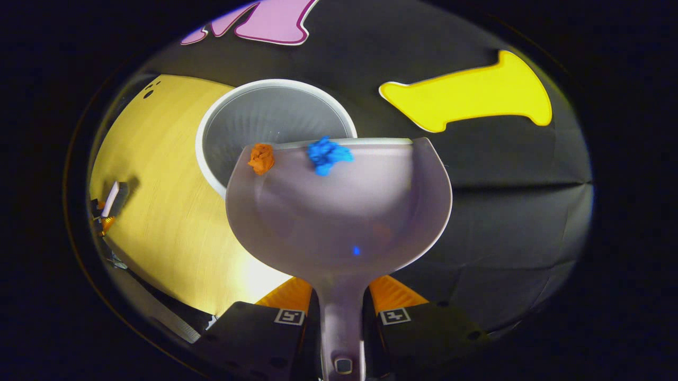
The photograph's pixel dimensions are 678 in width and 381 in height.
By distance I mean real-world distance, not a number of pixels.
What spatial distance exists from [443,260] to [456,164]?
390 millimetres

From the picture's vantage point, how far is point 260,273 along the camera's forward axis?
0.319 meters

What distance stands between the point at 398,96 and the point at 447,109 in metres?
0.081

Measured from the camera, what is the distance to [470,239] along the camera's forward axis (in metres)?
0.413

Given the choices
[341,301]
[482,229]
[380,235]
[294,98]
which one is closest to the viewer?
[341,301]

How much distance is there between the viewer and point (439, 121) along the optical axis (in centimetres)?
22.3

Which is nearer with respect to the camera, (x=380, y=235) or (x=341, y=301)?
(x=341, y=301)

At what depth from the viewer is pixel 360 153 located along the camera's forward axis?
0.175 meters

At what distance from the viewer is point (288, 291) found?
0.093 m

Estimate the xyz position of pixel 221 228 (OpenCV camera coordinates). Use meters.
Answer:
(-0.261, 0.085, 0.297)

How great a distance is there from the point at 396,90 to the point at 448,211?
0.678 feet

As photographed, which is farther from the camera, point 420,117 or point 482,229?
point 482,229

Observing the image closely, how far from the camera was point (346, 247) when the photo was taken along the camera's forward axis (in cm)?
14.7

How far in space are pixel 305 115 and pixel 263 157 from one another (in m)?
0.135

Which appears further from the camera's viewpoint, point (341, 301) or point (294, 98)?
point (294, 98)

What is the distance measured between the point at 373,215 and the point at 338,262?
0.060 metres

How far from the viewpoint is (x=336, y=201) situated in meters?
0.166

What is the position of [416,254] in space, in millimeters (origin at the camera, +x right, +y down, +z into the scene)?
(57, 51, 110)

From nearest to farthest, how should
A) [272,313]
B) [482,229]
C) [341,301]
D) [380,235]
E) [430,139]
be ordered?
[272,313]
[341,301]
[380,235]
[430,139]
[482,229]

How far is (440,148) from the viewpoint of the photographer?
0.978 feet

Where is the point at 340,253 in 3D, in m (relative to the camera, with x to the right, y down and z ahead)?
(0.000, 0.061, 0.145)

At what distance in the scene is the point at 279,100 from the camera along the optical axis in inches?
8.53

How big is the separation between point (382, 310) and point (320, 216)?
112mm
